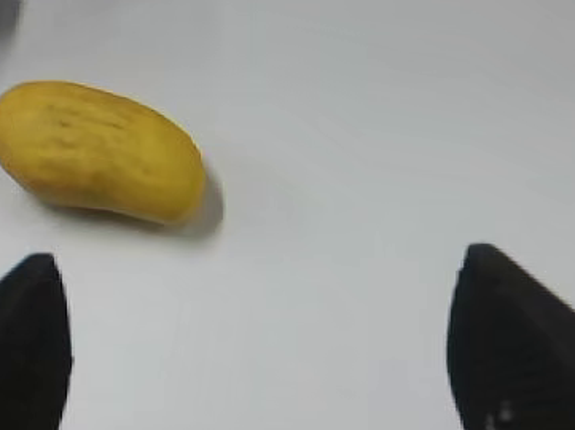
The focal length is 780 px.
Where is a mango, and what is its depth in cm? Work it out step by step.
Pixel: (86, 148)
Edges: (87, 207), (108, 93)
Span in the image = √((108 − 87)² + (207 − 93)²) = 116 px
True span ≈ 5.6 cm
Depth = focal length × true span / span in the image = 780 × 5.6 / 116 = 37.7 cm
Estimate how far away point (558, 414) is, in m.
0.084
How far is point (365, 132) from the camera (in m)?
0.424
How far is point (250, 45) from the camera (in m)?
0.456
